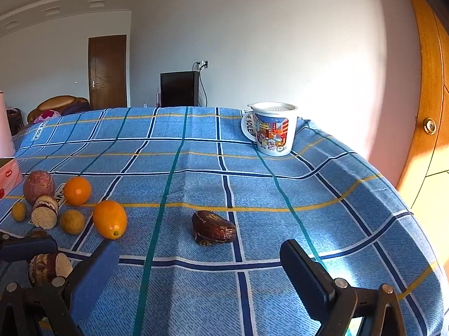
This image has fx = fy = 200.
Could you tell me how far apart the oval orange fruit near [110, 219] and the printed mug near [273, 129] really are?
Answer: 30.9 centimetres
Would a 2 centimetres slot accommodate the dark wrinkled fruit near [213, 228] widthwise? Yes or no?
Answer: no
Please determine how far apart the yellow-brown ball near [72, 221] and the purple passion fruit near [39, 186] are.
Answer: 8.6 centimetres
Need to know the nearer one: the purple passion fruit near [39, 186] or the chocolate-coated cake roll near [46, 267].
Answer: the chocolate-coated cake roll
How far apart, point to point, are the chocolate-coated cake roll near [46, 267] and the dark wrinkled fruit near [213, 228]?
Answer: 13.7 centimetres
